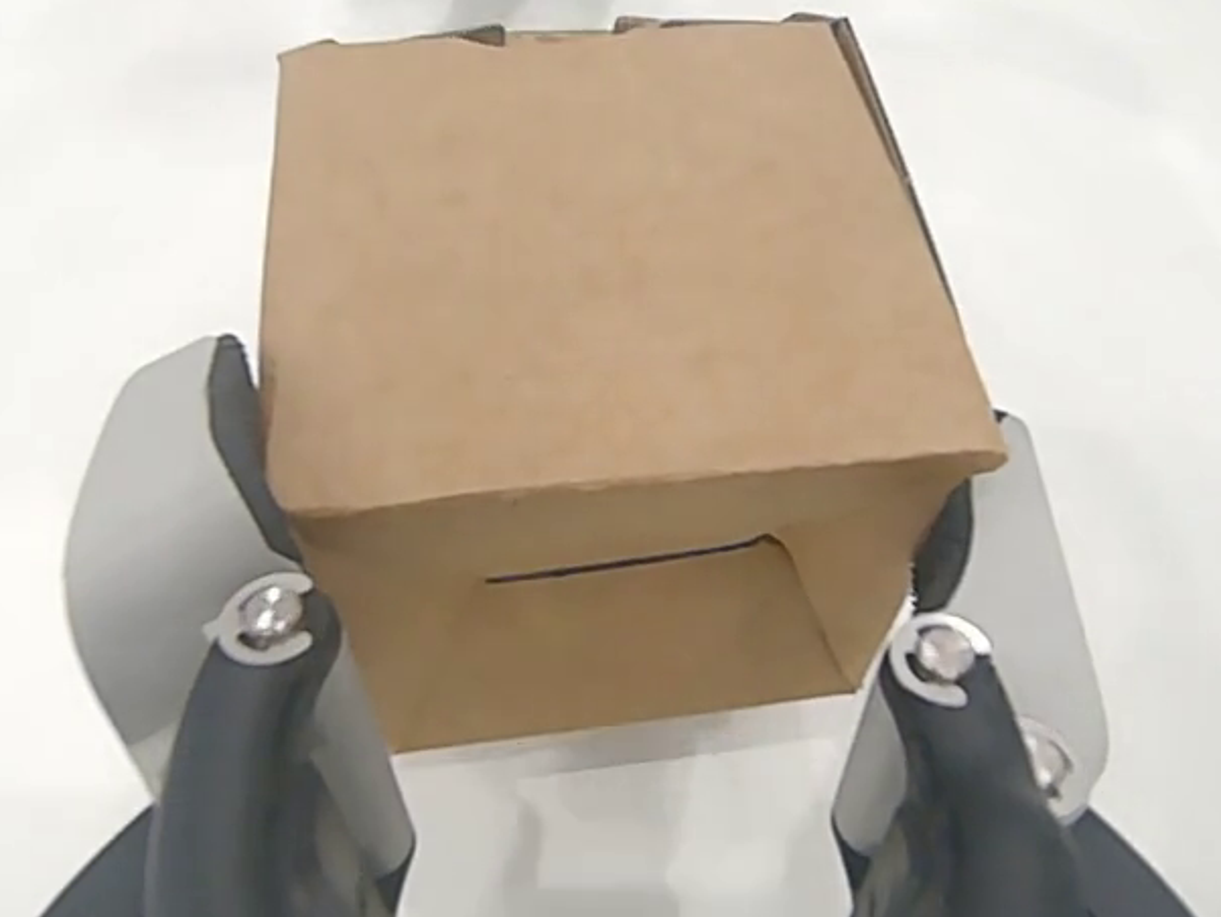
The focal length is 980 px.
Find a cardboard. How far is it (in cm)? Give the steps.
Location: (629, 404)
Edges: (266, 407), (959, 330)
Size in pixels = √((959 - 266)² + (407 - 330)²) = 697 px
Actual size ≈ 7.6 cm
Distance from the camera = focal length · actual size / size in pixels = 980 · 7.6 / 697 = 10.7 cm
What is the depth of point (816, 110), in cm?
12.7
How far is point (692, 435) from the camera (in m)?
0.10
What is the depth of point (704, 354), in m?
0.11
